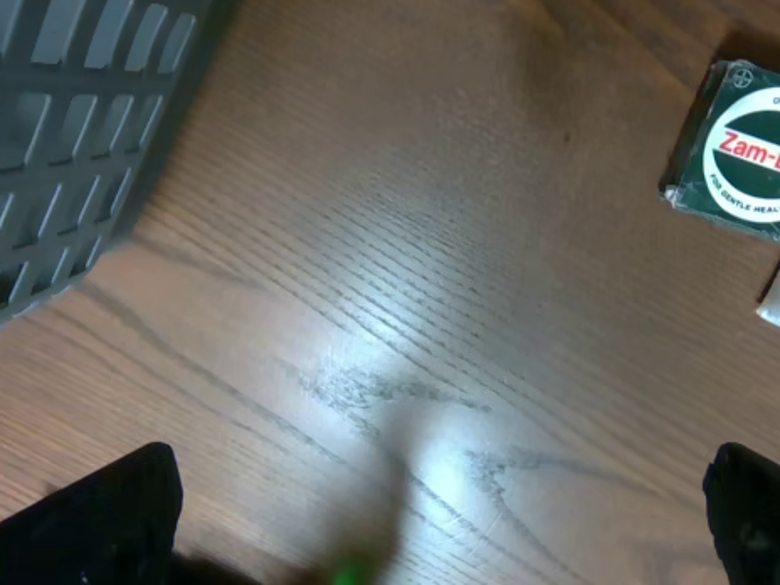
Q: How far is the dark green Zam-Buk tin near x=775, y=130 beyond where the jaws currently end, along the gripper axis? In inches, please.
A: 6.3 inches along the approach axis.
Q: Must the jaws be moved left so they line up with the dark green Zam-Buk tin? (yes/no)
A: no
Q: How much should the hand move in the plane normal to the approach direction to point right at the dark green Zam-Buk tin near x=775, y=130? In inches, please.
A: It's 5.6 inches right and 1.2 inches up in the gripper's frame.
